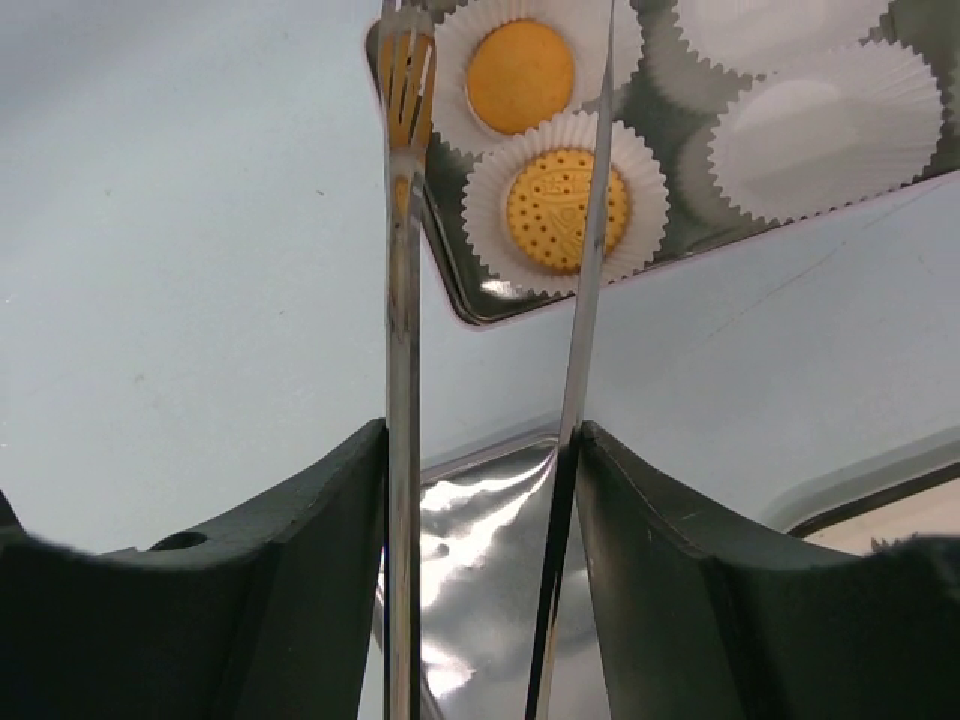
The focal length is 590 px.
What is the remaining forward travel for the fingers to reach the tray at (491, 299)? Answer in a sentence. In the pointing direction, the distance still to close between the jaws and the tray at (491, 299) is 0.100 m.
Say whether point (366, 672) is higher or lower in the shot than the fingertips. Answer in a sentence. In the shot, point (366, 672) appears lower than the fingertips.
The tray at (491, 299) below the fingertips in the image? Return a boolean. False.
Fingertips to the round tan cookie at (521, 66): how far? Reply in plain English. Distance from the fingertips to the round tan cookie at (521, 66): 0.160 m.
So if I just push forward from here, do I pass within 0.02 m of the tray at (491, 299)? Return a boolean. false
